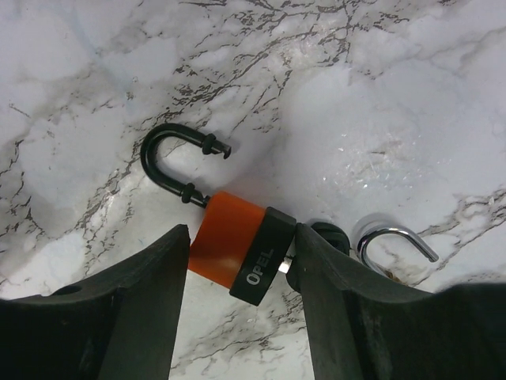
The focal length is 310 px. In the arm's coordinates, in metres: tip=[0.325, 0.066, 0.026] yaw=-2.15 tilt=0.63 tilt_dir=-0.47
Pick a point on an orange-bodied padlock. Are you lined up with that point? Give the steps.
Orange-bodied padlock: pixel (239, 247)
Spot straight below the gripper: (242, 232)
Error right in the picture ≈ -0.001 m
Error up in the picture ≈ -0.004 m
Picture right, in the arm's axes = (cos(yaw), sin(yaw)) = (cos(-2.15), sin(-2.15)) = (-0.547, -0.837)
Picture up, in the arm's axes = (-sin(yaw), cos(yaw)) = (0.837, -0.547)
Move = error right × picture right + error up × picture up = -0.001 × (-0.547, -0.837) + (-0.004) × (0.837, -0.547) = (-0.003, 0.003) m
Goal = tip + move = (0.325, 0.066) + (-0.003, 0.003) = (0.322, 0.069) m
Distance to move = √((-0.003)² + 0.003²) = 0.004 m
Lined up (within 0.02 m)? 0.004 < 0.02, so yes
